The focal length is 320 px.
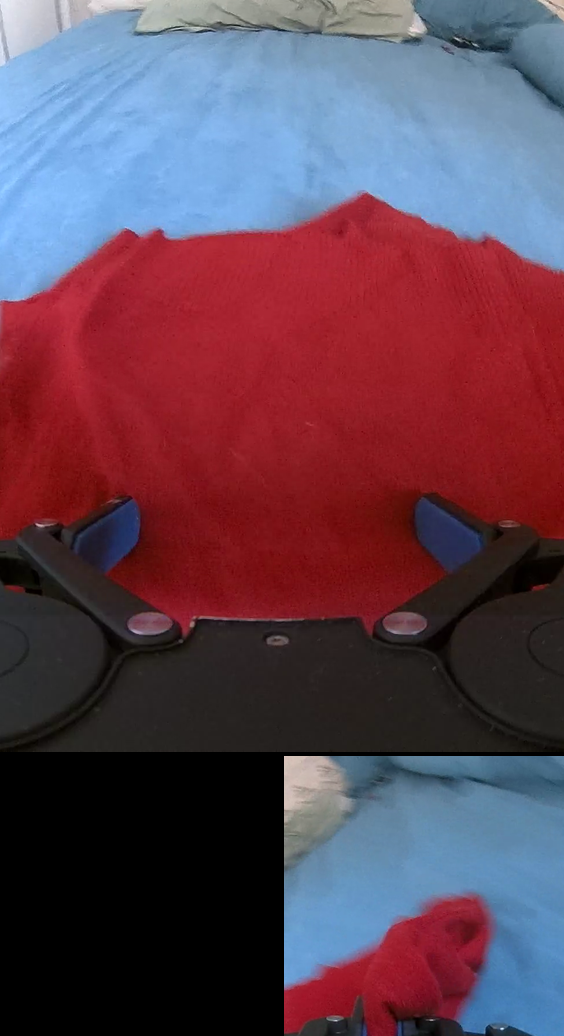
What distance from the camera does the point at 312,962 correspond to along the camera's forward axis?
1.259ft

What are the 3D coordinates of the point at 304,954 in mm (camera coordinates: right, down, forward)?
(-167, 80, 416)

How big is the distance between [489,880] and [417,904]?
88mm

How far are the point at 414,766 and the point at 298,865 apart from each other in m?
0.47

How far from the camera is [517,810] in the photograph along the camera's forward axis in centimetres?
37.4

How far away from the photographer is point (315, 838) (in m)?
1.04

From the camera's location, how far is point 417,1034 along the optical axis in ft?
0.31

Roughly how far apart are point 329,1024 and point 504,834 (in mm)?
312

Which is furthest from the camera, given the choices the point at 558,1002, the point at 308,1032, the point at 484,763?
the point at 484,763

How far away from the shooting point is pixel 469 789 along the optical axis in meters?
0.53

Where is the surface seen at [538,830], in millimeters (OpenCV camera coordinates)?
(123, -71, 320)

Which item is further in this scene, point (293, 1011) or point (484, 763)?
point (484, 763)

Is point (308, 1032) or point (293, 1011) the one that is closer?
point (308, 1032)

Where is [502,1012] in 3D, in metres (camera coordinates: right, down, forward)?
(0.052, 0.072, 0.189)

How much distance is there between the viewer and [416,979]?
0.12 metres

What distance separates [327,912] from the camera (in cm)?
48.7

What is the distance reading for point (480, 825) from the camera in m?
0.40

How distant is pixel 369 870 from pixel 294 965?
7.73 inches

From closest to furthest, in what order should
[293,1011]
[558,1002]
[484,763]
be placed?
[558,1002]
[293,1011]
[484,763]

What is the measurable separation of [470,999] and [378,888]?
26.3 centimetres

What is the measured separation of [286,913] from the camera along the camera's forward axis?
24.21 inches

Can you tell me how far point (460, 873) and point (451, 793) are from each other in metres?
0.27
